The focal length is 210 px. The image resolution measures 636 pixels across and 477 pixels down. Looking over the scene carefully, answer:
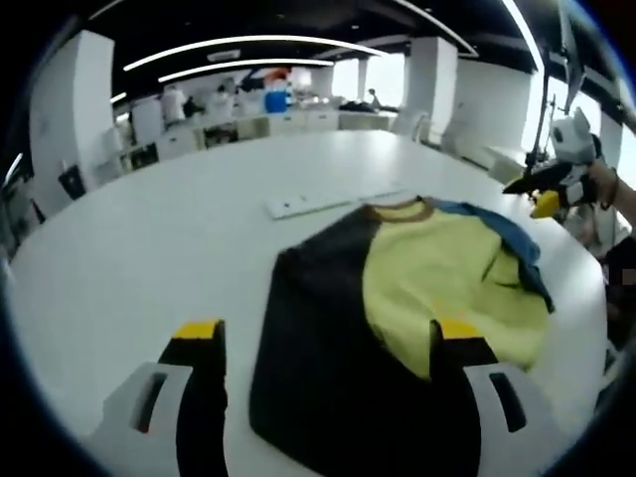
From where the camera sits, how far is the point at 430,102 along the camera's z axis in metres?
3.156

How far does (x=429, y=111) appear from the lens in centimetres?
325.6

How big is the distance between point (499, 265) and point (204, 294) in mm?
355

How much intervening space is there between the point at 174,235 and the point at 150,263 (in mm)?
63

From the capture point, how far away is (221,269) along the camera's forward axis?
212 millimetres

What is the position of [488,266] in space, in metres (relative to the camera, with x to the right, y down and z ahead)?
(0.205, 0.041, 0.206)

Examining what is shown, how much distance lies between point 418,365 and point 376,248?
0.470ft

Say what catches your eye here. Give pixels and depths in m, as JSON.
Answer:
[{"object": "white table", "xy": [149, 248], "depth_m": 0.226}]

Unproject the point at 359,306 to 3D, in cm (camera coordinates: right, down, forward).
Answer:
(3.0, 6.4, 17.9)

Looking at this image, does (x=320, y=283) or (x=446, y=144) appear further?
(x=446, y=144)

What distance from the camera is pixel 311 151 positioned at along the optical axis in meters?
0.580

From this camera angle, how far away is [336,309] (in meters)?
0.175

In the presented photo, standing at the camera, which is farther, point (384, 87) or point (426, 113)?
point (384, 87)

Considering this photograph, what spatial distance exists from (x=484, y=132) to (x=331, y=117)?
11.300 ft

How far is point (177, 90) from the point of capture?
2.500m

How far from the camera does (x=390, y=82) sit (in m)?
4.117

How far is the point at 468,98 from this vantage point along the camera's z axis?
3.040 meters

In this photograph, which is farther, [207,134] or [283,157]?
[207,134]
